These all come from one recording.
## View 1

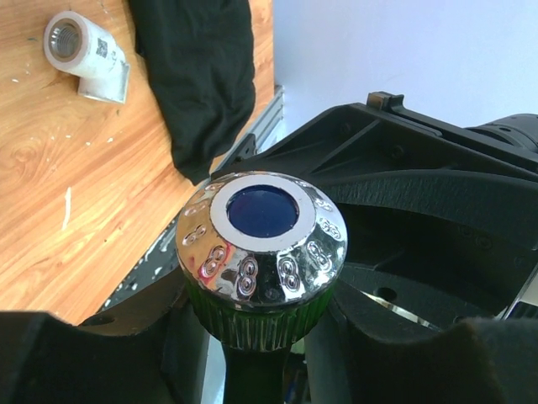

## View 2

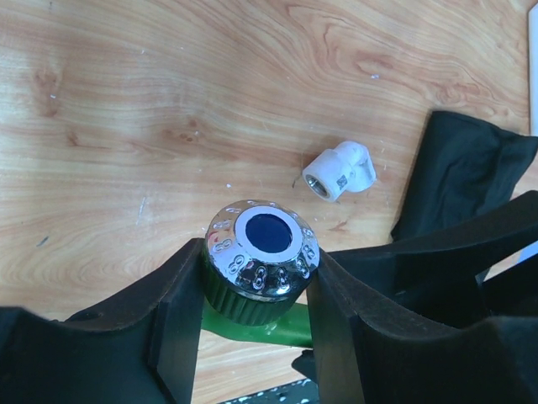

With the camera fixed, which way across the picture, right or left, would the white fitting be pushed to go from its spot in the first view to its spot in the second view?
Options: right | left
right
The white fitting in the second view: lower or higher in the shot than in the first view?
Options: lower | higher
lower
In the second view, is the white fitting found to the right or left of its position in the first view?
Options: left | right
right
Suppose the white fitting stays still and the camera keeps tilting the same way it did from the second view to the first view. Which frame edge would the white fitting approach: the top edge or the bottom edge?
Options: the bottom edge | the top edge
the top edge
